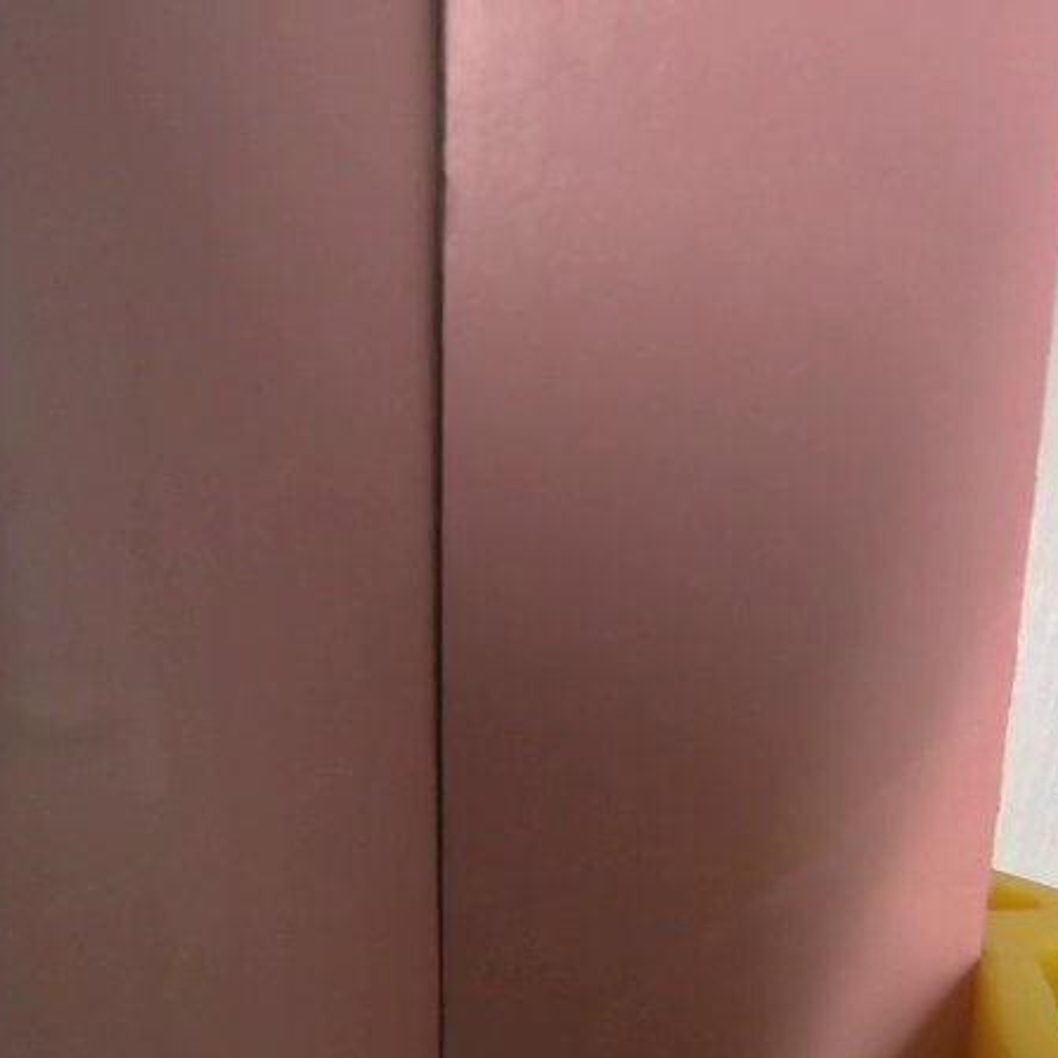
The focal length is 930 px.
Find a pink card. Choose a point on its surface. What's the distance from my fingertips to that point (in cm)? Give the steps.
Where the fingertips would meet: pixel (667, 912), depth ≈ 9.3 cm
Pink card: pixel (727, 474), depth ≈ 5.7 cm
Forward = object depth - fingertip depth = 5.7 - 9.3 = -3.6 cm
Right of the fingertips ≈ 0.3 cm
Down from the fingertips ≈ -4.0 cm
Total distance = √(forward² + right² + down²) = √((-3.6)² + 0.3² + (-4.0)²) = 5.4 cm
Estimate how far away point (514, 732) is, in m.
0.06
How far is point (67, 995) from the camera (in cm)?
5.5
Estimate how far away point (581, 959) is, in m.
0.06
